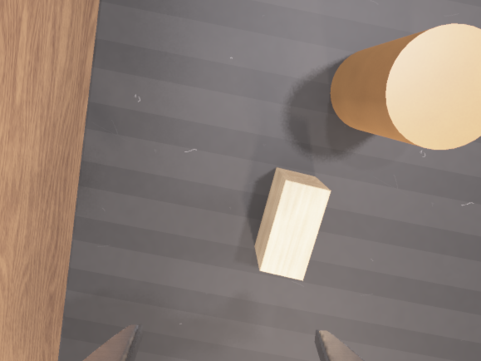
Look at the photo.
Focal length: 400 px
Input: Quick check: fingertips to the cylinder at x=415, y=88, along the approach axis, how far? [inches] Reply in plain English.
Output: Along where the gripper points, the separation between its tips and the cylinder at x=415, y=88 is 0.3in.
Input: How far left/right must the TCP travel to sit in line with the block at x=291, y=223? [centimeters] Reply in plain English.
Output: Measured sideways from the fingers, the position of the block at x=291, y=223 is 3.4cm to the right.
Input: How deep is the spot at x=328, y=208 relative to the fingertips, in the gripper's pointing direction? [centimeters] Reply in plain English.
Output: The spot at x=328, y=208 lies ahead of the gripper tips, along the gripper axis, by 9.1cm.
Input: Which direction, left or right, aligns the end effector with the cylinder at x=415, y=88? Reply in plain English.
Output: From the hand's current position, the cylinder at x=415, y=88 is to the right.
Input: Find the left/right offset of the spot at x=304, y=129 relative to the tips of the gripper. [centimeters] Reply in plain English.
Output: Compared with the fingertips, the spot at x=304, y=129 sits off to the side by 4.6cm to the right.
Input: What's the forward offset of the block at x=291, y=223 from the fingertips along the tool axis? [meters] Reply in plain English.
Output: The block at x=291, y=223 lies ahead of the gripper tips, along the gripper axis, by 0.051m.
